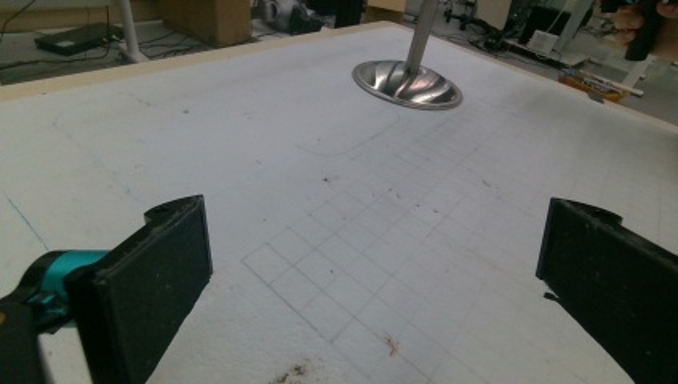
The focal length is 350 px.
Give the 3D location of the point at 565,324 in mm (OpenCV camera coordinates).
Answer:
(138, 80, 210)

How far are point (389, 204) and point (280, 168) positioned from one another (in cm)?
9.2

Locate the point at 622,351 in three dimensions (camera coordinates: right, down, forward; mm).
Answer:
(56, 32, 68)

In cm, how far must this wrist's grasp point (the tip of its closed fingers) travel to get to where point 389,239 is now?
13.3

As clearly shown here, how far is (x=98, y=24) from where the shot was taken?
195.5 centimetres

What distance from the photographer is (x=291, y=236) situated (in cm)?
22.9

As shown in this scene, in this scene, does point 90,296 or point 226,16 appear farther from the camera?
point 226,16

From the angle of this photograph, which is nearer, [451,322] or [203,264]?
[203,264]

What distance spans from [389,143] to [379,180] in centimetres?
6.5

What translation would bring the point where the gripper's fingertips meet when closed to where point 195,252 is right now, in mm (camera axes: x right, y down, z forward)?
(-42, 6, -36)

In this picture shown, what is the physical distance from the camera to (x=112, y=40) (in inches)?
73.46

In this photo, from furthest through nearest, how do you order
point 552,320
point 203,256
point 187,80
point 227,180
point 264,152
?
point 187,80
point 264,152
point 227,180
point 552,320
point 203,256

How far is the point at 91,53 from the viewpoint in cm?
181.5

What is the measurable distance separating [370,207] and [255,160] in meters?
0.102

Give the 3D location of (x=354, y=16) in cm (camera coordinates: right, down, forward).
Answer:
(7.3, -86.2, 170.0)

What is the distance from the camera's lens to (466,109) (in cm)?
43.6

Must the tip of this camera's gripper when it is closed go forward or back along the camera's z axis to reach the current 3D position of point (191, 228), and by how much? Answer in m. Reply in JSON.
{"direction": "back", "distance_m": 0.038}

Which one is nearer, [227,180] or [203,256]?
[203,256]

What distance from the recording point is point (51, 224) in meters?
0.205

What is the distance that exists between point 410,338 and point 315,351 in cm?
5.2

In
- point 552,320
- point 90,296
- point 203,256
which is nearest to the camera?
point 90,296

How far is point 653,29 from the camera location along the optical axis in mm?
430

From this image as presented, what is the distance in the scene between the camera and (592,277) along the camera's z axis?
7.6cm

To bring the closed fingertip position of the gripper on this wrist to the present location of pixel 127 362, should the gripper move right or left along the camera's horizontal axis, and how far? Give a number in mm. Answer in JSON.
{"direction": "left", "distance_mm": 44}

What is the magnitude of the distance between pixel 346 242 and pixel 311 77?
273 mm

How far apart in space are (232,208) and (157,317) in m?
0.180

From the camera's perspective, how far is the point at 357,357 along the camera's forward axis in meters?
0.174
